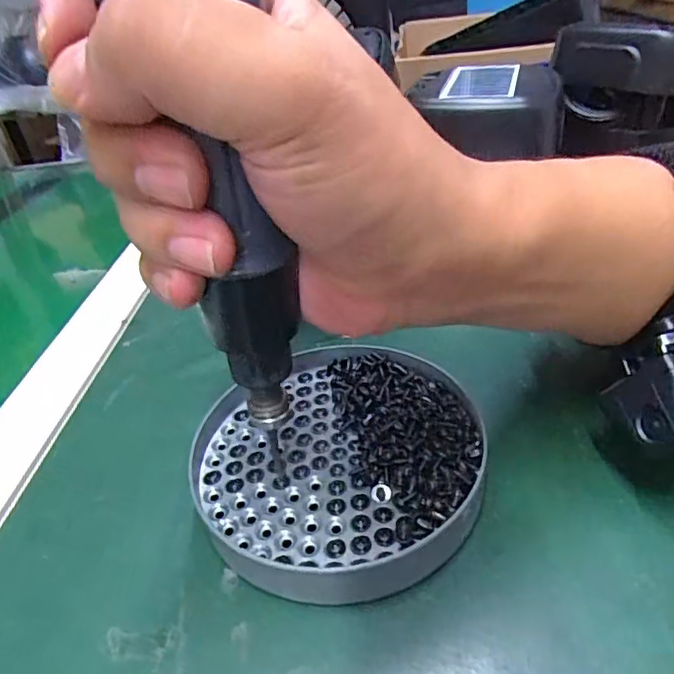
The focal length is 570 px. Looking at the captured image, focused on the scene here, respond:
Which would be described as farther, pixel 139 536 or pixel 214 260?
pixel 139 536

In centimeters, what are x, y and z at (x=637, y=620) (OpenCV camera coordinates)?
(9.3, 8.8, 17.5)

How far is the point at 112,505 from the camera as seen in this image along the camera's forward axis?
238mm

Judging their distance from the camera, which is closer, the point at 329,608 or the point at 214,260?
the point at 214,260

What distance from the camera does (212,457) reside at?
23.6 centimetres

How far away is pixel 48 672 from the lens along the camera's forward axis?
0.600ft

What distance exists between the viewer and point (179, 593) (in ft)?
0.661

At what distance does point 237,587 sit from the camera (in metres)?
0.200

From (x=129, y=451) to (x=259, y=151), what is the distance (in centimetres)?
18.3

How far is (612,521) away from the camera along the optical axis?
205 mm

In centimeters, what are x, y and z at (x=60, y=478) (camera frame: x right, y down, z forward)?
(-12.3, 6.3, 25.3)

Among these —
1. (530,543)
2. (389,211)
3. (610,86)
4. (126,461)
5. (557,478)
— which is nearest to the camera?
(389,211)

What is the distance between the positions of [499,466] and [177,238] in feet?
0.514

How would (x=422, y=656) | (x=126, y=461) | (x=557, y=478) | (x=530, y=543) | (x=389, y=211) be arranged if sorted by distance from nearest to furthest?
(x=389, y=211)
(x=422, y=656)
(x=530, y=543)
(x=557, y=478)
(x=126, y=461)

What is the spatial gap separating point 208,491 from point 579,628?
137 millimetres

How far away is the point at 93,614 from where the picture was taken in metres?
0.199

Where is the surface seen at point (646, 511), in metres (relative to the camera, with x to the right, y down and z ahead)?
(0.112, 0.063, 0.206)

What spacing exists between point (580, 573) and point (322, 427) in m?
0.110

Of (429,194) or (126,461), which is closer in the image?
(429,194)

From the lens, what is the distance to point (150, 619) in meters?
0.195

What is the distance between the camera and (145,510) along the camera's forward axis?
0.770 ft

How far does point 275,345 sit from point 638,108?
0.351 metres

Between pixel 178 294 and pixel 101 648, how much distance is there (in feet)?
0.411
